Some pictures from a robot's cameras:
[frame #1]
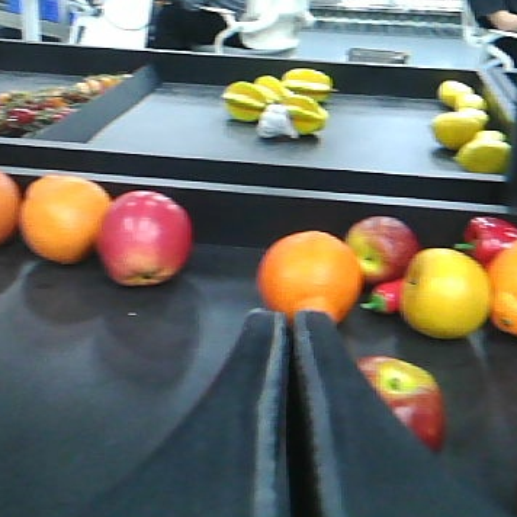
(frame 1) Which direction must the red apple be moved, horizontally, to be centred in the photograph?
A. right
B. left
A
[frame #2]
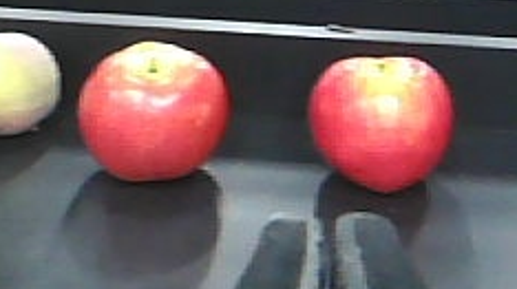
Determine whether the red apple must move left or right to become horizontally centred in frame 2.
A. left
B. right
A
